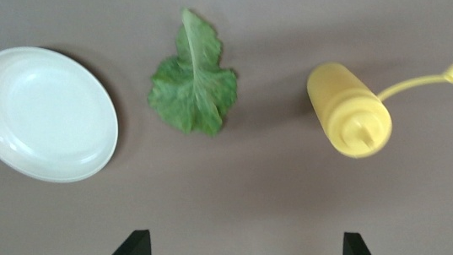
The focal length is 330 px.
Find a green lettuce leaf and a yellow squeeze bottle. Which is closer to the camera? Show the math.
Green lettuce leaf: pixel (195, 82), depth: about 44.1 cm
Yellow squeeze bottle: pixel (347, 110), depth: about 30.7 cm
Depths: 30.7 < 44.1
Closer to the camera: yellow squeeze bottle
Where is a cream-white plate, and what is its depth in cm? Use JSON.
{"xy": [51, 114], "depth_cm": 46.9}
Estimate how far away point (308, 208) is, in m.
0.542
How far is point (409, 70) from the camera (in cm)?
46.0
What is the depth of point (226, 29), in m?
0.436
